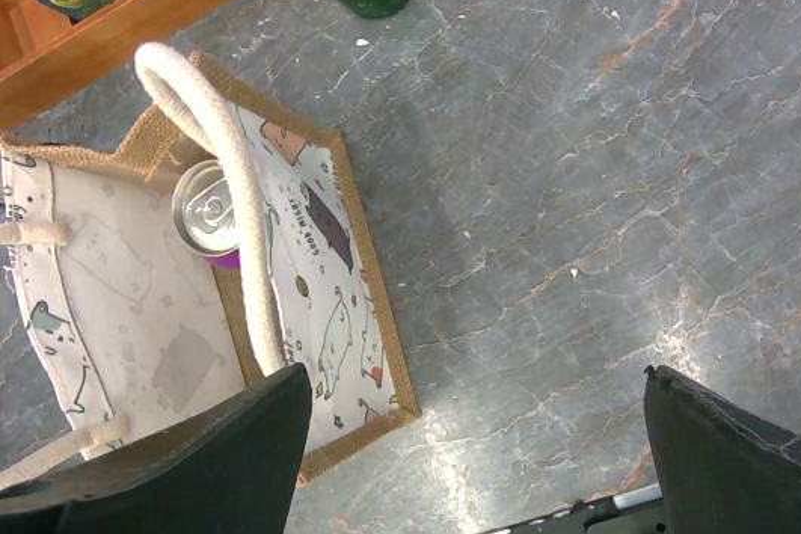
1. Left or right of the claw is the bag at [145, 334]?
Left
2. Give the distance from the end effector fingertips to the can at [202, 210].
About 9.9 inches
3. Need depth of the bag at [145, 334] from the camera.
About 15.1 inches
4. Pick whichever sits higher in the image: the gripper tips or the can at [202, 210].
The can at [202, 210]
